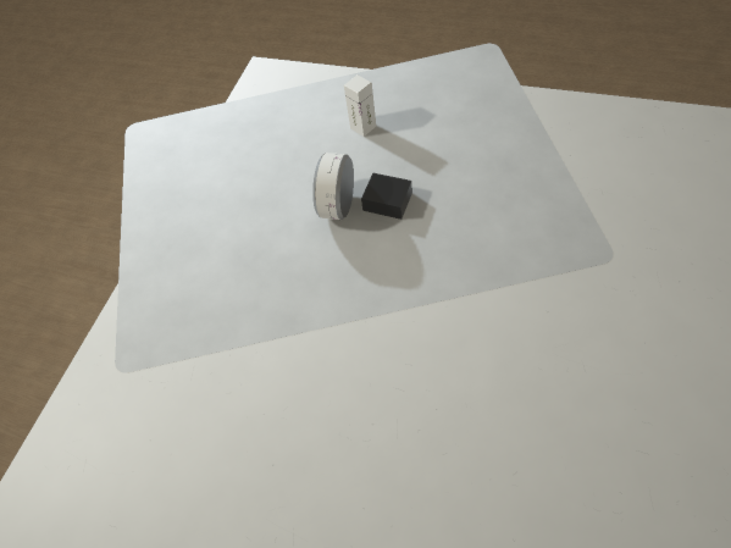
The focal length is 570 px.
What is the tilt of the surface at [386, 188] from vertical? 90°
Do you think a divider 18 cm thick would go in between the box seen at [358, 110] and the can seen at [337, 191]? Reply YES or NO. NO
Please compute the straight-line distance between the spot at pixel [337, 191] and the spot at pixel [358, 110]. 17 cm
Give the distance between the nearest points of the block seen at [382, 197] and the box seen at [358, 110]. 9 cm
